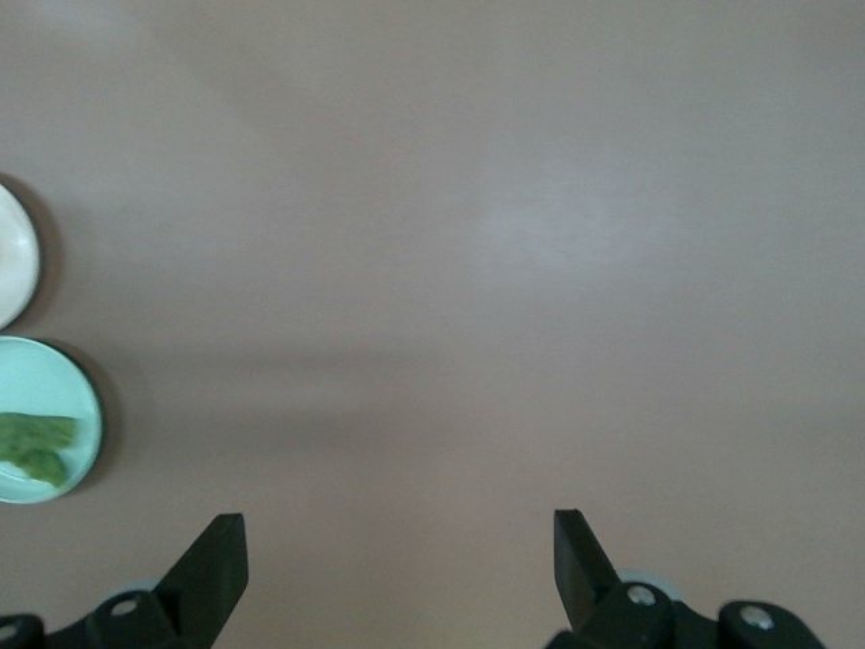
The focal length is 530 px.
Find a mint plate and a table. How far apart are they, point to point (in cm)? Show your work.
Mint plate: pixel (54, 394), depth ≈ 61.6 cm
Table: pixel (399, 556), depth ≈ 63.2 cm
Offset across the image ≈ 45.4 cm
Depth offset = 63.2 − 61.6 = 1.6 cm
Straight-line distance = √(offset across the image² + depth offset²) = √(45.4² + 1.6²) = 45.4 cm
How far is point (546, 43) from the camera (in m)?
0.57
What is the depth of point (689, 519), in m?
0.62
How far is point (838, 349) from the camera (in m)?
0.59
